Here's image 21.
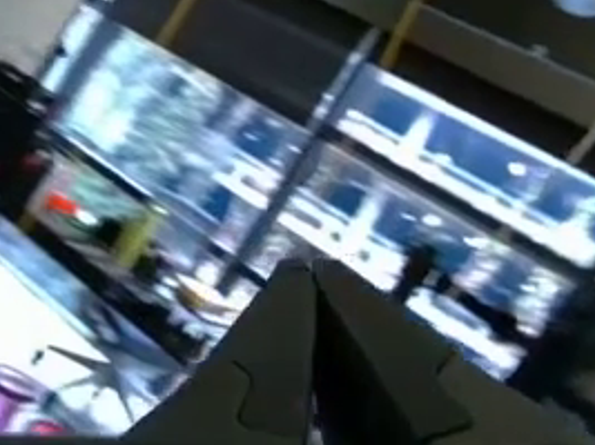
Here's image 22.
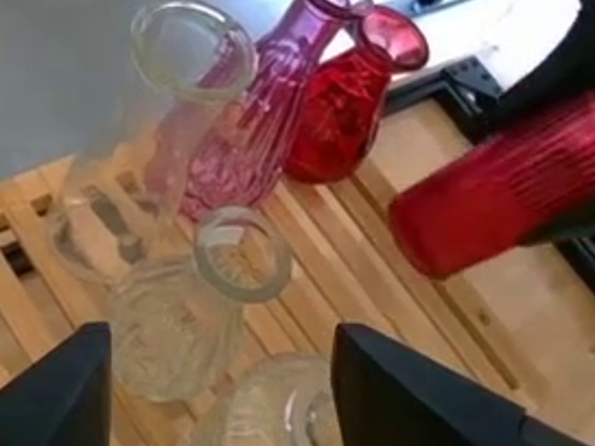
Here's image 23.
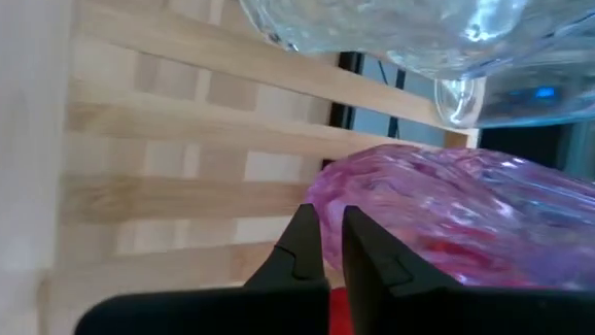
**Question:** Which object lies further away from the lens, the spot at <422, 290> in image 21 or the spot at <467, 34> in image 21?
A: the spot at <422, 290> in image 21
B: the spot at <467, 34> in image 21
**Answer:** B

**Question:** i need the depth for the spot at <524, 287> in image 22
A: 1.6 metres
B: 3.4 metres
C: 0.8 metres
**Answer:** C

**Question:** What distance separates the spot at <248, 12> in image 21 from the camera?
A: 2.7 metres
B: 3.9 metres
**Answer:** B

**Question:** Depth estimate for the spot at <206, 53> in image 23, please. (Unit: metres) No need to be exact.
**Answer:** 0.1 metres

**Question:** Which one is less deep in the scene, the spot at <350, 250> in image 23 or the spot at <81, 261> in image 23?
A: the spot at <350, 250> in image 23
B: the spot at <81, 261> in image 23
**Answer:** A

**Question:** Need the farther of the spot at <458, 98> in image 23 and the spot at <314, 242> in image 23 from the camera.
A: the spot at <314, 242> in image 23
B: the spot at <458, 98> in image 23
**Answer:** B

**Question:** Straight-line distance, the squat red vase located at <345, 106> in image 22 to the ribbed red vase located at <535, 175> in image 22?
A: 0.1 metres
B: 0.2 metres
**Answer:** A

